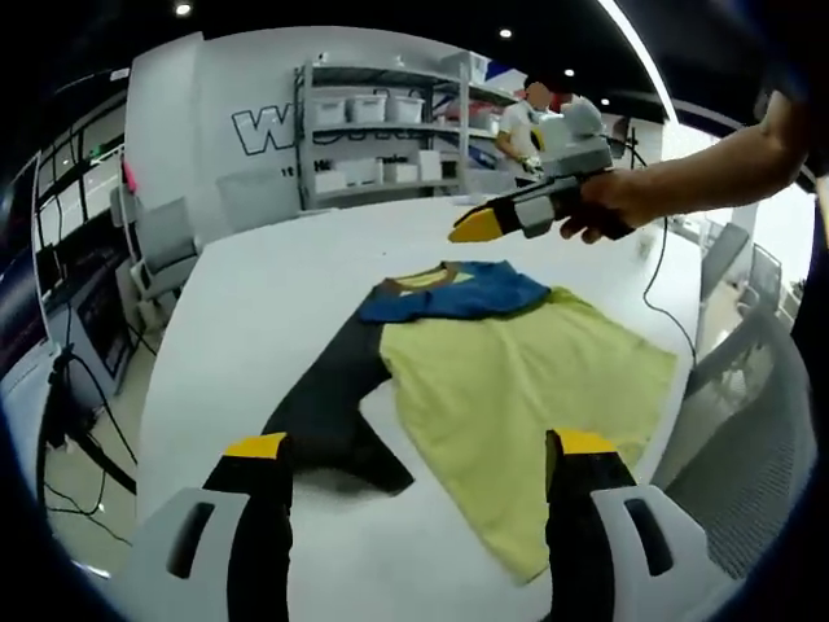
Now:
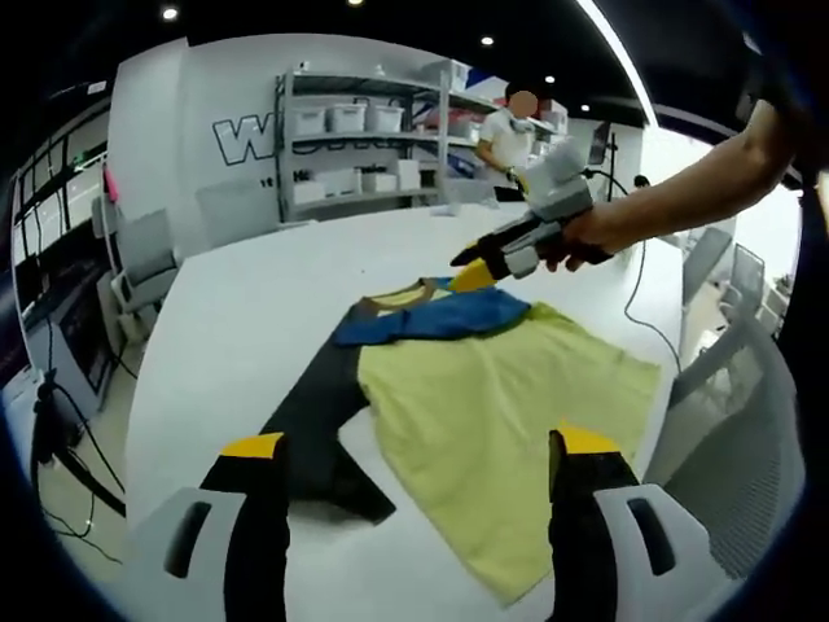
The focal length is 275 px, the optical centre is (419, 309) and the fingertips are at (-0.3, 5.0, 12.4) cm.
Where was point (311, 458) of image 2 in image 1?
[330, 429]
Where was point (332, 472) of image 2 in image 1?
[351, 441]
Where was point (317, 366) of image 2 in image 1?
[341, 340]
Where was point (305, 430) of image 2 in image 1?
[324, 402]
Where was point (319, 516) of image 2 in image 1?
[337, 486]
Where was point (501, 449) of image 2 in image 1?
[520, 426]
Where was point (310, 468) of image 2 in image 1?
[329, 438]
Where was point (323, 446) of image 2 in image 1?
[343, 416]
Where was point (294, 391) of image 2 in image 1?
[316, 365]
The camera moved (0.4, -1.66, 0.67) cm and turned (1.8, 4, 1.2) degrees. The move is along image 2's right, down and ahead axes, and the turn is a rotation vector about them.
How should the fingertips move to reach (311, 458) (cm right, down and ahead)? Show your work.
In image 1: (330, 429)
Lens distortion: too large to triangulate
Estimated depth ~ 19.3 cm
Right of the camera ~ -9.0 cm
Down from the camera ~ 12.5 cm
Offset = (right, down, depth) - fingertips = (-9.0, 12.5, 19.3) - (-0.3, 5.0, 12.4) = (-8.7, 7.5, 6.9) cm
If I closed now, would that point be between the fingertips? no
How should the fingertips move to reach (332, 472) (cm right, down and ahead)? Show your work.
In image 1: (351, 441)
Lens distortion: too large to triangulate
Estimated depth ~ 18.4 cm
Right of the camera ~ -7.0 cm
Down from the camera ~ 13.0 cm
Offset = (right, down, depth) - fingertips = (-7.0, 13.0, 18.4) - (-0.3, 5.0, 12.4) = (-6.7, 8.0, 6.0) cm
If I closed now, would that point be between the fingertips? no
